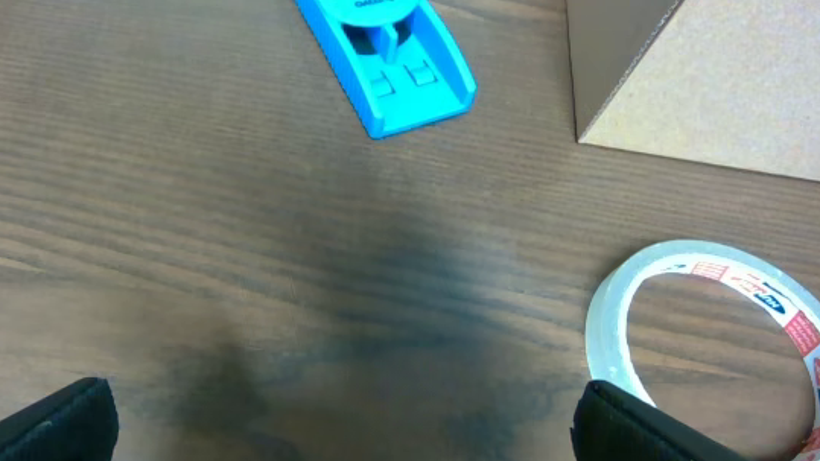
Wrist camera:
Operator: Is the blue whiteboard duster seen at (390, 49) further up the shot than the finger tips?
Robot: yes
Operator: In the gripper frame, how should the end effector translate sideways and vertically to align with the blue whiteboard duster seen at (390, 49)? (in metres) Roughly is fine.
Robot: 0.02 m right, 0.05 m up
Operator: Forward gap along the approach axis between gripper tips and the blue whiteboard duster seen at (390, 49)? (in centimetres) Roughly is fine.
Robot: ~18 cm
